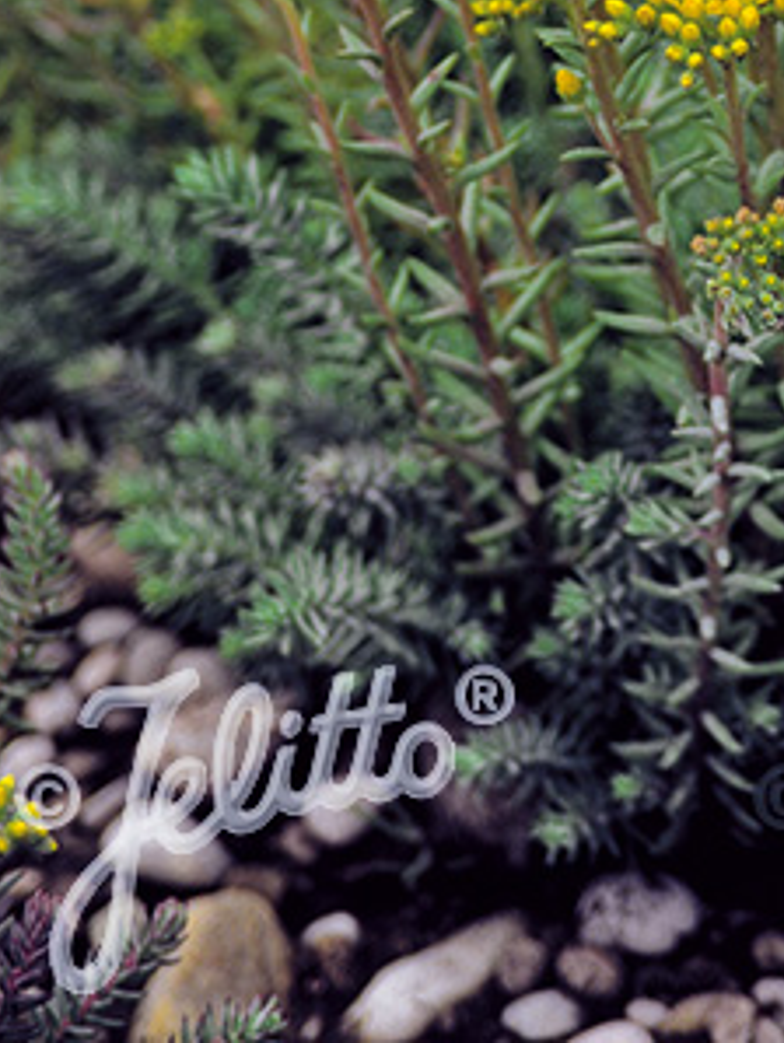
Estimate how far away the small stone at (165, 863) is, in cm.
107.9
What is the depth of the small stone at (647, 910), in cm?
106.2
